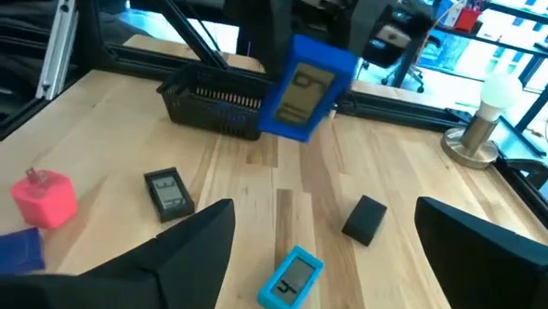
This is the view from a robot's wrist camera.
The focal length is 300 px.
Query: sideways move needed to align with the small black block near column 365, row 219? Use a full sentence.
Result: The TCP must translate sideways to align with the small black block near column 365, row 219, by 2.4 inches to the right.
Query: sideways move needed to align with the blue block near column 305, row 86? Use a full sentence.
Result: The TCP must translate sideways to align with the blue block near column 305, row 86, by 0.4 inches to the left.
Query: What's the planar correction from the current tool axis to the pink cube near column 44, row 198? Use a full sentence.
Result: In the gripper's own frame, pointing the fingers straight at the pink cube near column 44, row 198 calls for a shift of 9.1 inches to the left and 2.6 inches down.
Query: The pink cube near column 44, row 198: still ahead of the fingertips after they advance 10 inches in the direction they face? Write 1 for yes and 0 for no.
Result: 0
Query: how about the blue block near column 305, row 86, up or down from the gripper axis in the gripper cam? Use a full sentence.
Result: From the wrist cam's viewpoint, getting the tool on the blue block near column 305, row 86 means going up.
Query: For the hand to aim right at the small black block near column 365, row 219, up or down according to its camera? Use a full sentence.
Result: In the gripper's camera frame, the direction toward the small black block near column 365, row 219 is down.
